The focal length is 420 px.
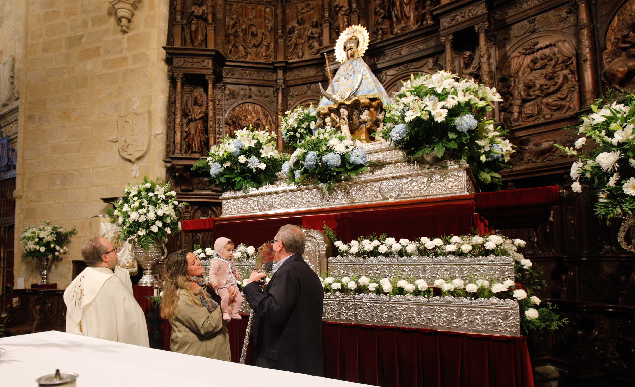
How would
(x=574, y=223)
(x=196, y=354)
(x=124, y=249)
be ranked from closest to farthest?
(x=196, y=354) < (x=574, y=223) < (x=124, y=249)

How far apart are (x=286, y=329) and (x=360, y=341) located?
3.22 feet

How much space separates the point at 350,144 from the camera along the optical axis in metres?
4.77

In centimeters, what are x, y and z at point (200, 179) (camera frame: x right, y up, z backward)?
(-261, 31, -934)

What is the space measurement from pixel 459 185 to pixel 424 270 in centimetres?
96

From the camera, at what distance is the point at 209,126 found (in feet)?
30.4

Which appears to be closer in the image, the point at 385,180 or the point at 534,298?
the point at 534,298

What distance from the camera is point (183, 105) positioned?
31.0 feet

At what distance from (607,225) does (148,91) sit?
929cm

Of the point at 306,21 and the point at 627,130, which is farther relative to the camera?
the point at 306,21

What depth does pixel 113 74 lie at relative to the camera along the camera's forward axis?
10195 millimetres

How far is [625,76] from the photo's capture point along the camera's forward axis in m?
5.59

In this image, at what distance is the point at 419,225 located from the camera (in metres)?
4.18

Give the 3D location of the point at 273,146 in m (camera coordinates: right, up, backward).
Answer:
(-0.64, 0.69, -6.03)

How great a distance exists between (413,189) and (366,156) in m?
0.69

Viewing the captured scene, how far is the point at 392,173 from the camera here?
4602 millimetres

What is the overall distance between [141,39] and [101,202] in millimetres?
4039

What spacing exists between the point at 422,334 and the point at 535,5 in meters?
6.06

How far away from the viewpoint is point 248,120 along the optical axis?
9688mm

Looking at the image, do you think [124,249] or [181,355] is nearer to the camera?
[181,355]

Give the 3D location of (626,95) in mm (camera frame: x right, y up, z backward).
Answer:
(2719, 866, -3666)

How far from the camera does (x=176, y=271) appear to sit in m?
3.31

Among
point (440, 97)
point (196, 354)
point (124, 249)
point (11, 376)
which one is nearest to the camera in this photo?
point (11, 376)
